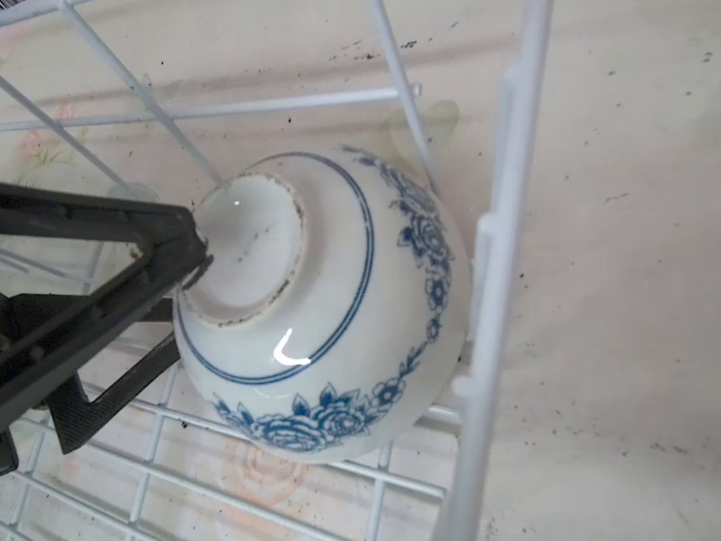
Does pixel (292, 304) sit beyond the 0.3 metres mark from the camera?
No.
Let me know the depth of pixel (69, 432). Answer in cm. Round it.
~19 centimetres.
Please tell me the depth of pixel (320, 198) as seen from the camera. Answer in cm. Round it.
~15 centimetres.
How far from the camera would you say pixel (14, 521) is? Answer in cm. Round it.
~26 centimetres.
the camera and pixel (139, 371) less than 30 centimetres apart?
Yes.
